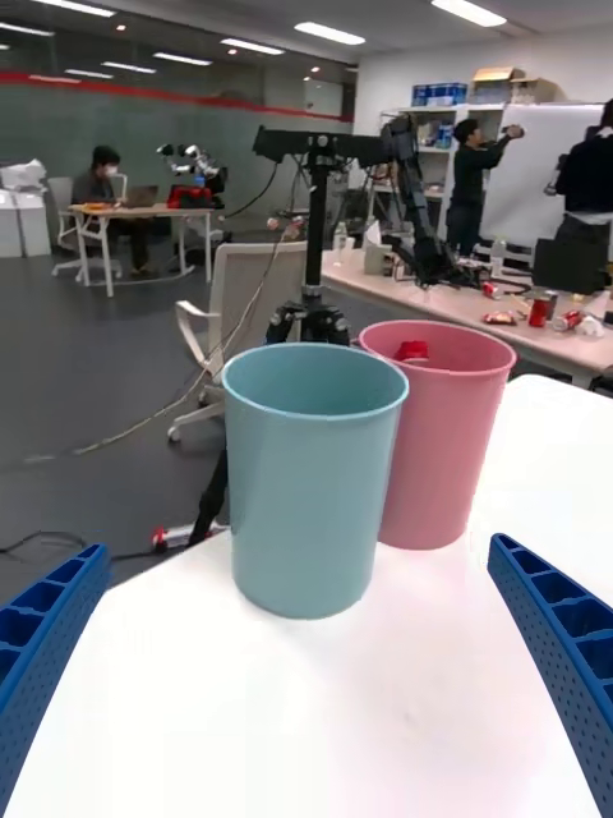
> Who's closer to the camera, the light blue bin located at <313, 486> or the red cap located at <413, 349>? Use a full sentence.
Of the light blue bin located at <313, 486> and the red cap located at <413, 349>, nearest the camera position is the light blue bin.
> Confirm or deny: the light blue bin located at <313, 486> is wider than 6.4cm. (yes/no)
yes
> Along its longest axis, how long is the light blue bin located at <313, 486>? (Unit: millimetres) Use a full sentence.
The true length of the light blue bin located at <313, 486>, not its pixel size, is 269mm.
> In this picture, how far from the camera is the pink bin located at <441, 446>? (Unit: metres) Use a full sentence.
In this image, the depth of the pink bin located at <441, 446> is roughly 0.503m.
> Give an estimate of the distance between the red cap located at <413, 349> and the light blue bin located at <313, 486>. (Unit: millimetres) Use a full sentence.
The 3D distance between the red cap located at <413, 349> and the light blue bin located at <313, 486> comes to 263mm.
